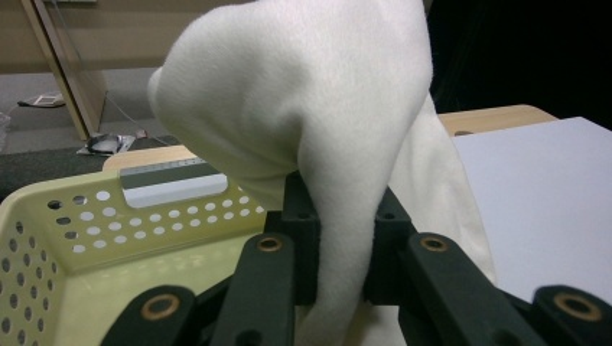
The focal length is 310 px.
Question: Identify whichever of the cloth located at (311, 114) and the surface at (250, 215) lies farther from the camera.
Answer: Looks like the surface at (250, 215).

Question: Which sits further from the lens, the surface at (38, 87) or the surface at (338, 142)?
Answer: It's the surface at (38, 87).

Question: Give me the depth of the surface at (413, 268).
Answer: 7 cm, roughly.

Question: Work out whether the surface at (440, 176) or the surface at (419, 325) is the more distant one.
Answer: Probably the surface at (440, 176).

